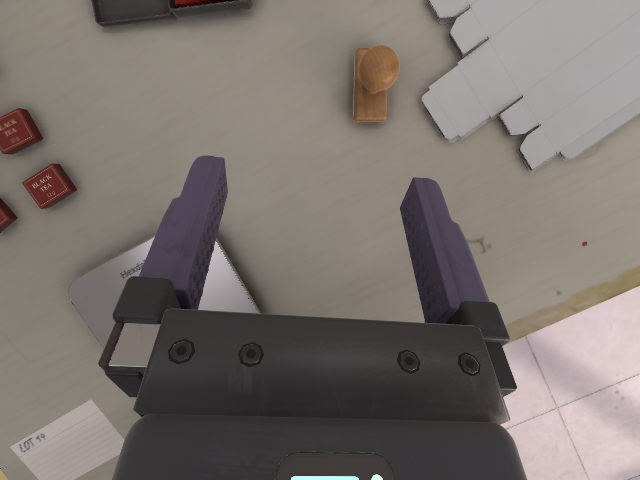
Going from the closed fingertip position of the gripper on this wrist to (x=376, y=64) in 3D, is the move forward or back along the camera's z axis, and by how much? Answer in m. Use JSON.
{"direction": "forward", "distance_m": 0.117}

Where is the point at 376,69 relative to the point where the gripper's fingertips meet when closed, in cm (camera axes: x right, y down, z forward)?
(4.2, -10.4, 11.8)

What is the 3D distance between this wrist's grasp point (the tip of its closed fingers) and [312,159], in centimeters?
21.3

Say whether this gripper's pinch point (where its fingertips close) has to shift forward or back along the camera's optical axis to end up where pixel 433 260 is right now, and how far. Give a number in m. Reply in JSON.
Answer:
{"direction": "back", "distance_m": 0.026}

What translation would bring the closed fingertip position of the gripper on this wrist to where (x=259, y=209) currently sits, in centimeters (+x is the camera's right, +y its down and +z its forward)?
(-6.2, -1.0, 21.5)

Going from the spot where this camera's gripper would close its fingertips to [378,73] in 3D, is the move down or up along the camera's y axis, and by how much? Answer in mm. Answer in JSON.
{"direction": "up", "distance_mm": 102}

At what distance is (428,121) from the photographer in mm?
324

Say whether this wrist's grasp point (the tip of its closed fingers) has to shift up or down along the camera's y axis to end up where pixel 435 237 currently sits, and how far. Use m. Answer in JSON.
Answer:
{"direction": "down", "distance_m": 0.021}

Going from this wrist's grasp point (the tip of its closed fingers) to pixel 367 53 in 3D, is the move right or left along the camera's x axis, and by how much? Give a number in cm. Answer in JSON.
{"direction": "right", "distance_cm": 3.6}

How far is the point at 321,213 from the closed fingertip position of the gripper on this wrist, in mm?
214

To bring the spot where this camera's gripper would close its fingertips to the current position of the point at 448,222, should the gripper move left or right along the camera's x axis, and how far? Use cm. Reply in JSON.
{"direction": "right", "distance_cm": 4.3}

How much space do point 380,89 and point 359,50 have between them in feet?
0.211

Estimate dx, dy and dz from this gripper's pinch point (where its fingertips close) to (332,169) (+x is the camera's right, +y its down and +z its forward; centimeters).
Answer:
(1.3, -4.9, 20.6)

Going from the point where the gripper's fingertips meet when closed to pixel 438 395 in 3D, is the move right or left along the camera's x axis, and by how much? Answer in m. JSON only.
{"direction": "right", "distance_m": 0.023}

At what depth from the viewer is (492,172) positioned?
1.087 ft

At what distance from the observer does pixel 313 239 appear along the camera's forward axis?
0.348 m

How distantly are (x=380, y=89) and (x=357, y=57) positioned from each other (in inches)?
2.42

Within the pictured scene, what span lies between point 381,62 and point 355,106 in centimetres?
6.5

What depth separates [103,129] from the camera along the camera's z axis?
332mm

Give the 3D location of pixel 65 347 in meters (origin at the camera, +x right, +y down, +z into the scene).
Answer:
(-0.287, 0.121, 0.377)
